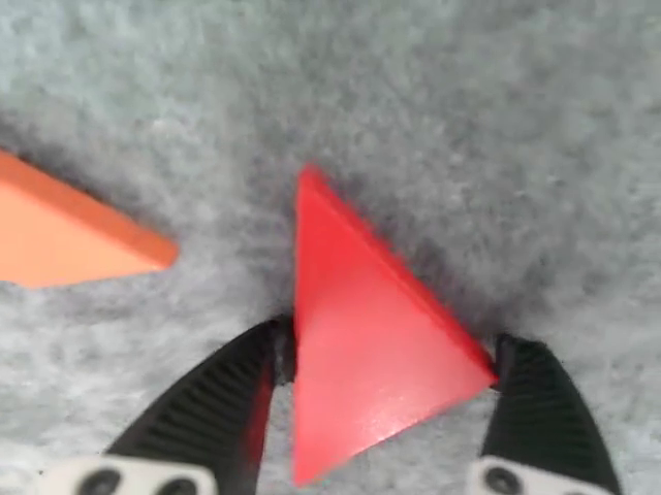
> Report the point-to-point distance between the red triangle at column 363, row 341 and the orange parallelogram at column 61, row 237. Answer in a sentence.
The estimated distance from the orange parallelogram at column 61, row 237 to the red triangle at column 363, row 341 is 6.8 centimeters.
> How much distance separates the camera from the orange parallelogram at column 61, row 237? Answer in a sentence.
The distance between the camera and the orange parallelogram at column 61, row 237 comes out to 9.6 centimeters.
> Let me know the depth of the point at column 217, row 198. Answer in a sentence.
The camera sees the point at column 217, row 198 at a depth of 10.2 centimeters.
> If you measured from the camera, would the point at column 223, row 419 or the red triangle at column 363, row 341 be closer? Answer in a sentence.
Weighing the point at column 223, row 419 against the red triangle at column 363, row 341 for camera distance, the nearer is the point at column 223, row 419.
